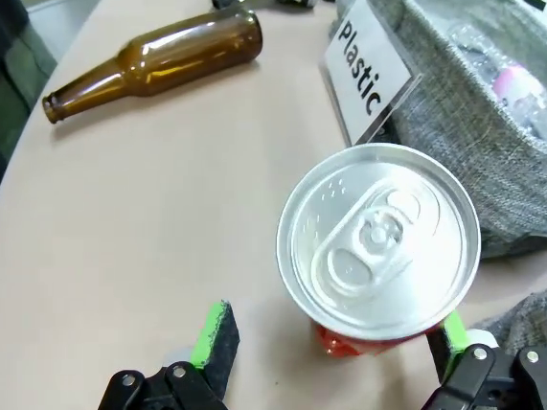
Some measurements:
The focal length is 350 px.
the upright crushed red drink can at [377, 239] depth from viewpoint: 94mm
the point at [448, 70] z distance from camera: 157mm
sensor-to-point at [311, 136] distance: 259mm
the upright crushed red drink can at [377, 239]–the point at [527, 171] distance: 98mm
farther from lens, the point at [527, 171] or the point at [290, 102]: the point at [290, 102]
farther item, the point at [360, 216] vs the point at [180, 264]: the point at [180, 264]
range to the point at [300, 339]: 180mm
